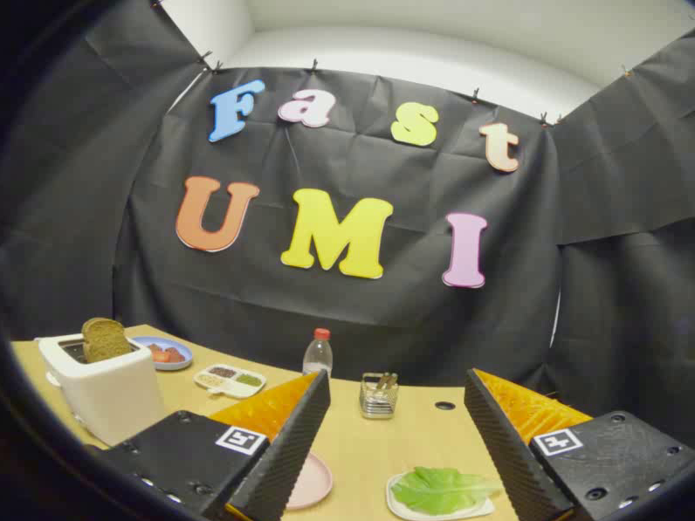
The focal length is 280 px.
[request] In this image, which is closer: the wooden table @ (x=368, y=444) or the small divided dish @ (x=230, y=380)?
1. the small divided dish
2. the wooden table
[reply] 2.
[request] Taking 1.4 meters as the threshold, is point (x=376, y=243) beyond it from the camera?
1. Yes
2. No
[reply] 2.
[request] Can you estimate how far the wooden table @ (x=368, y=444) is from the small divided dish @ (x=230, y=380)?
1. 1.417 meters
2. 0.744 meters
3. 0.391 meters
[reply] 3.
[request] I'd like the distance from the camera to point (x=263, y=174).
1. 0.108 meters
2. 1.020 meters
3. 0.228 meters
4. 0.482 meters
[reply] 2.
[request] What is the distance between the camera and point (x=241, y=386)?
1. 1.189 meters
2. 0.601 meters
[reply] 2.
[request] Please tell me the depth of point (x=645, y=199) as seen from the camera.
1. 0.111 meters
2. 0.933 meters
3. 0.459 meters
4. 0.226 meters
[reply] 3.
